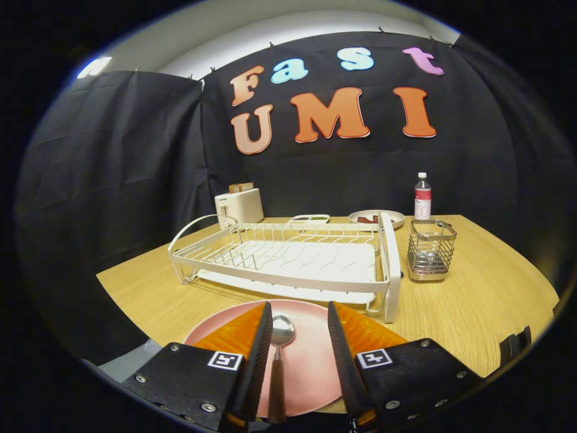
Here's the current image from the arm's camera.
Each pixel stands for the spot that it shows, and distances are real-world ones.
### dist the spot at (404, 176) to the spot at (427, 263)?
Approximately 23.8 inches.

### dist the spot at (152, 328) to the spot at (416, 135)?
Approximately 42.3 inches.

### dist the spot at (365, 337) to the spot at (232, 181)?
Approximately 44.6 inches.

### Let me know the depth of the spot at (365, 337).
The camera is 3.3 inches from the spot at (365, 337).

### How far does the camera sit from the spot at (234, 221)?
The spot at (234, 221) sits about 27.9 inches away.

